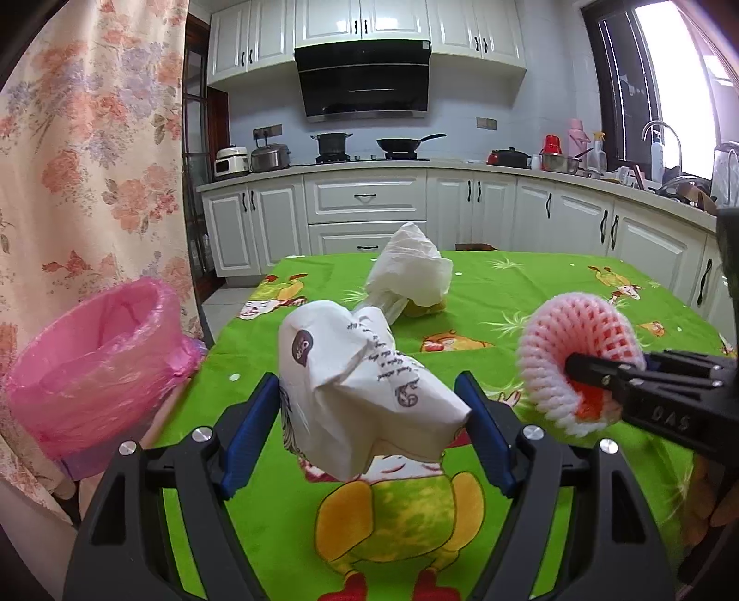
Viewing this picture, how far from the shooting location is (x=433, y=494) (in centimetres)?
14.1

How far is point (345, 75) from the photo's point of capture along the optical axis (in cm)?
148.4

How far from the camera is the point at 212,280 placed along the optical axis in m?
1.957

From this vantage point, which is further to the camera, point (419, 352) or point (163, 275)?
point (163, 275)

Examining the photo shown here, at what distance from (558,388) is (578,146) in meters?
1.789

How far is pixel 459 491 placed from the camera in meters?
0.140

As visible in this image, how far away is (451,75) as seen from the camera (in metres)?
1.604

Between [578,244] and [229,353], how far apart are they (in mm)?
1301

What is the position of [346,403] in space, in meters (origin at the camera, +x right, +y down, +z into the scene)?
(-0.007, 0.033, 0.092)

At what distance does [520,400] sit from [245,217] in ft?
6.165

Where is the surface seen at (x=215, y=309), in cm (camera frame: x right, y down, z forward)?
(-101.0, 3.5, 169.2)

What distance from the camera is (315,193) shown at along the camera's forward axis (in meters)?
1.620

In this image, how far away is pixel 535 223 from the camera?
1.351 meters

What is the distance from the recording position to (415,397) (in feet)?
0.291

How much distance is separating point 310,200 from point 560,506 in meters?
1.771

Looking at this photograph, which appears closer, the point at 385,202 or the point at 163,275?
the point at 163,275

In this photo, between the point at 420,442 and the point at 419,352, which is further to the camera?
the point at 419,352

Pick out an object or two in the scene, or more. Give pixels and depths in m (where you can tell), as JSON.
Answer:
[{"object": "floral curtain", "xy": [83, 162]}, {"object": "pink plastic bag", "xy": [97, 365]}, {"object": "crumpled white paper bag", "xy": [365, 393], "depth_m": 0.090}, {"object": "net", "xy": [548, 358]}]
